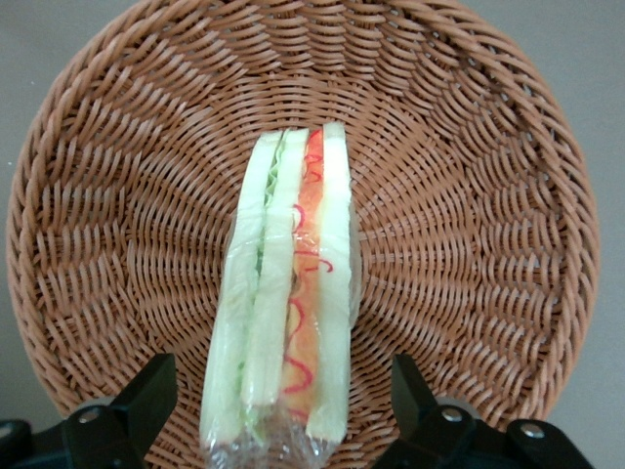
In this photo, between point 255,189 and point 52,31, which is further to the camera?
point 52,31

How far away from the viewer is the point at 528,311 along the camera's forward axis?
198mm

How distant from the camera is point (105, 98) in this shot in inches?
7.56

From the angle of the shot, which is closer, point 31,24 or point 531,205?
point 531,205

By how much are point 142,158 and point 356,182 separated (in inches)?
5.05

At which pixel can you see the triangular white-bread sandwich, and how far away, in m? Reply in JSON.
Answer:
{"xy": [289, 293], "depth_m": 0.134}

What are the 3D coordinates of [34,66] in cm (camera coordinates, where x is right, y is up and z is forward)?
(-17.4, 10.7, 23.4)

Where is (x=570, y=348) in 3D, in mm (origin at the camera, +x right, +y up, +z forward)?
(124, -53, 183)

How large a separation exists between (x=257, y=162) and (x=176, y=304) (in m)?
0.117

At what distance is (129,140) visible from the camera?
0.214 m

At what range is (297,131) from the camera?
0.178m

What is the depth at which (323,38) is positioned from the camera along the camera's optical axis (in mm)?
195

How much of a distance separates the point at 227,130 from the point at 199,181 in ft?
0.112

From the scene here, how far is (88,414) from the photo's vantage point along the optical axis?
0.342ft

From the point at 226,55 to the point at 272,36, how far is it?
0.027 metres

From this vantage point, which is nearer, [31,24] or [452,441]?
[452,441]

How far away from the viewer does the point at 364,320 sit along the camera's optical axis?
23.1 cm

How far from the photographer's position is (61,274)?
0.682 feet
